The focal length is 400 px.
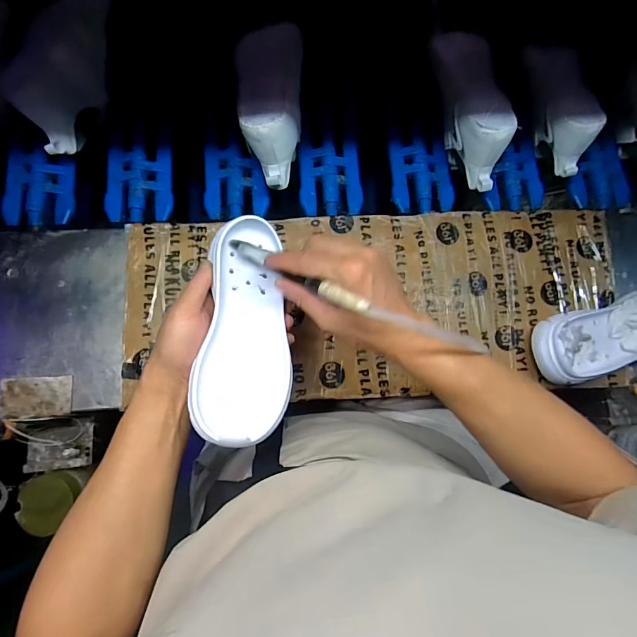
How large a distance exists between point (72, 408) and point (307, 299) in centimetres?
34.6

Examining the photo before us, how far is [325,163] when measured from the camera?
598 millimetres

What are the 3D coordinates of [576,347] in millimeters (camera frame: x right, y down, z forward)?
(330, 37, 507)

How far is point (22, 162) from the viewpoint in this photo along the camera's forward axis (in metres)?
0.58

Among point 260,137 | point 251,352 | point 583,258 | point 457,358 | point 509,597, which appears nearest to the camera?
point 509,597

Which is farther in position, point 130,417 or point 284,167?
point 284,167

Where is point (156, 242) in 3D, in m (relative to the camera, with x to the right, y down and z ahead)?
(-0.215, -0.102, 0.526)

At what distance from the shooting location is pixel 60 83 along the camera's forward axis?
512 millimetres

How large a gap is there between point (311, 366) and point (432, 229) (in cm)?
25.3

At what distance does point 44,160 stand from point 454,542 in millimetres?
700

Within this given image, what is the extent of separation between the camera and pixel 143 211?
1.877ft

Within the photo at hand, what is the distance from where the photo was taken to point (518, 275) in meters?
0.54

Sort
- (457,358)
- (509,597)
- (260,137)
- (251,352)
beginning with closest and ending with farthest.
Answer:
1. (509,597)
2. (457,358)
3. (251,352)
4. (260,137)

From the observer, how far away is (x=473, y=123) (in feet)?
1.71

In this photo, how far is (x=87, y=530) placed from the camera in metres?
0.33

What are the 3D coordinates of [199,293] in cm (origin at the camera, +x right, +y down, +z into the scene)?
(-11.4, -2.4, 38.1)

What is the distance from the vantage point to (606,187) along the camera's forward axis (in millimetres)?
626

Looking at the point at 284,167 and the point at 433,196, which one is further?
the point at 433,196

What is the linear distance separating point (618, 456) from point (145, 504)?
401mm

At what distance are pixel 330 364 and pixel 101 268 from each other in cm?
33.0

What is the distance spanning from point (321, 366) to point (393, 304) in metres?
0.20

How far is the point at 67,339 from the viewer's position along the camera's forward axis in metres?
0.52

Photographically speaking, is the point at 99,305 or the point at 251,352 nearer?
the point at 251,352
